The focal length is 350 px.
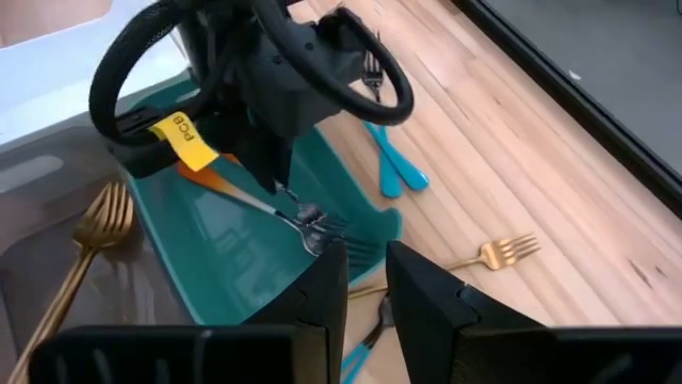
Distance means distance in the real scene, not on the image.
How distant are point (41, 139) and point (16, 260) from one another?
112 mm

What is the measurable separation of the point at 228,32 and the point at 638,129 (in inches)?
59.86

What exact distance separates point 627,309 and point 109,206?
44.9 cm

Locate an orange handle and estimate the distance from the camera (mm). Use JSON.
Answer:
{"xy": [216, 177], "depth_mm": 316}

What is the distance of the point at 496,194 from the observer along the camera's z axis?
33.9 centimetres

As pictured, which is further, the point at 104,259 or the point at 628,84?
the point at 628,84

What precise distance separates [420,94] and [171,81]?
10.12 inches

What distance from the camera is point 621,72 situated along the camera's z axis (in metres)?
1.344

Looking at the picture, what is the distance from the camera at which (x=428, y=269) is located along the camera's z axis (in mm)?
83

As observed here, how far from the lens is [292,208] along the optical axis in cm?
30.9

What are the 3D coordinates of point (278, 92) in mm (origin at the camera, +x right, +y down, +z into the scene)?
(-30, -50, 171)

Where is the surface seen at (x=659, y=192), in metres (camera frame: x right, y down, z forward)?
(0.325, -0.001, 0.348)

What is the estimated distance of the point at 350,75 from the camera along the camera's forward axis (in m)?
0.180

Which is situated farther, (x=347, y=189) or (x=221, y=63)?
(x=347, y=189)

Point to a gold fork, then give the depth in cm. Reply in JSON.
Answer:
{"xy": [501, 254], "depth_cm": 30.8}

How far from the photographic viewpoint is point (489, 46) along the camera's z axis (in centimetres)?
43.9

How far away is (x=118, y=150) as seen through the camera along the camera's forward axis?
176 millimetres

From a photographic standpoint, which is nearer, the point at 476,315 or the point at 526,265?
the point at 476,315

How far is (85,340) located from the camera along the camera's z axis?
34mm
